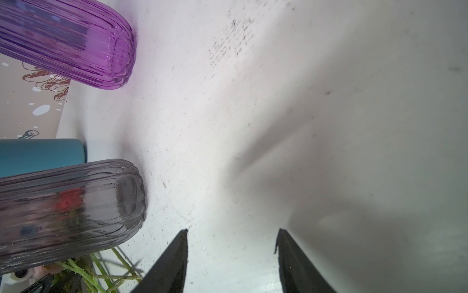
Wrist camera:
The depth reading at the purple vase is 19.4 centimeters.
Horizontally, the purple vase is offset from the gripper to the left.
